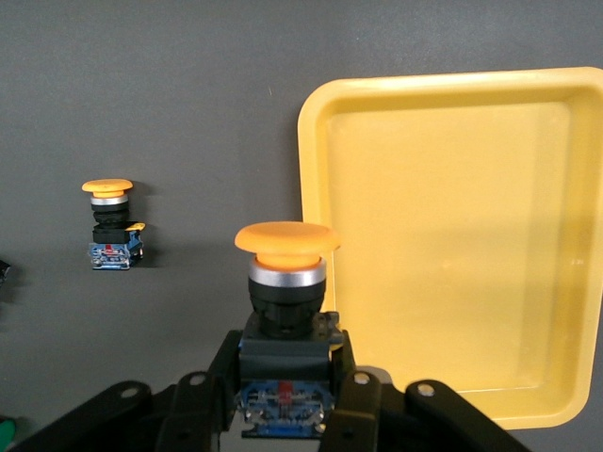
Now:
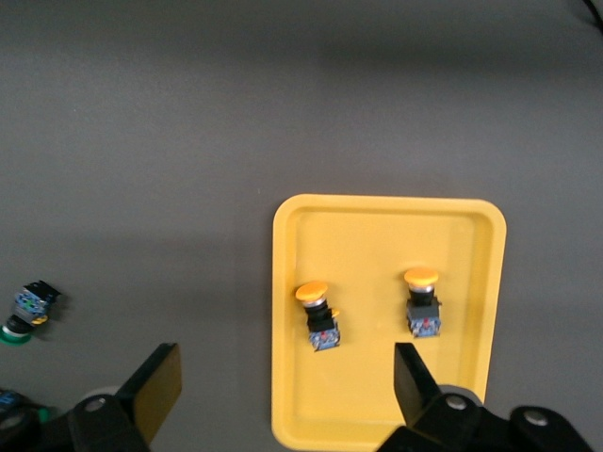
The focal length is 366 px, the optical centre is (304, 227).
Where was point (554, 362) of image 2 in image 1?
out of view
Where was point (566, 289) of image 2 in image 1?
out of view
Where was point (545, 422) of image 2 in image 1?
on the gripper
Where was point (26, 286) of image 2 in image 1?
out of view
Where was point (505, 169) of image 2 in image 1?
out of view
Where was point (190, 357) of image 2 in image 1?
[211, 327]
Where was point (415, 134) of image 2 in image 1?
out of view
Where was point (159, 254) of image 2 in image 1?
[138, 200]
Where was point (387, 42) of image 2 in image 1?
out of view
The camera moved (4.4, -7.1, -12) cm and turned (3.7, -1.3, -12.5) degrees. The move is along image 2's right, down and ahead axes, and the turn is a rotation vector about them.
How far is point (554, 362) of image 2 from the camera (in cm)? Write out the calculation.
Same point in image 1: out of view, so can't triangulate
Depth by eye: about 47.0 cm
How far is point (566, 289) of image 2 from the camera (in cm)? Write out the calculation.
Same point in image 1: out of view, so can't triangulate
Depth by eye: about 45.3 cm
